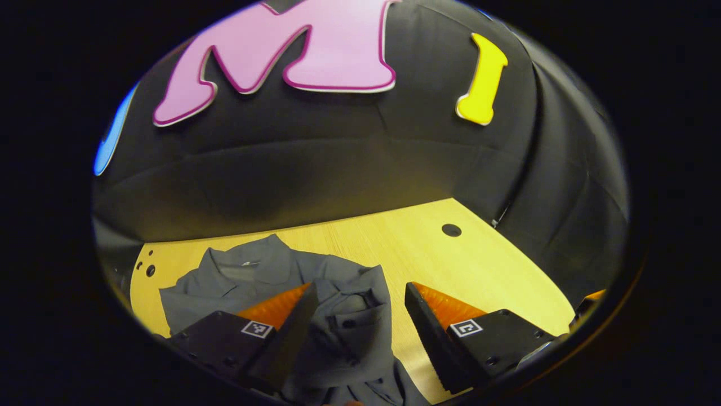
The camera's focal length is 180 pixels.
> Please tell me the depth of the wooden table @ column 478, row 265 as seen from the camera. (in millimeters) Number only.
319
> I want to know how far point column 494, row 248 is from the camera. (in millimeters) Number only.
371
> Is the grey shirt @ column 337, row 305 less than 500 mm out from the lens?
yes
> Depth of point column 234, row 274 from the viewer? (in millimeters) Number only.
251
> is point column 491, row 251 further away than 200 mm from cam
yes
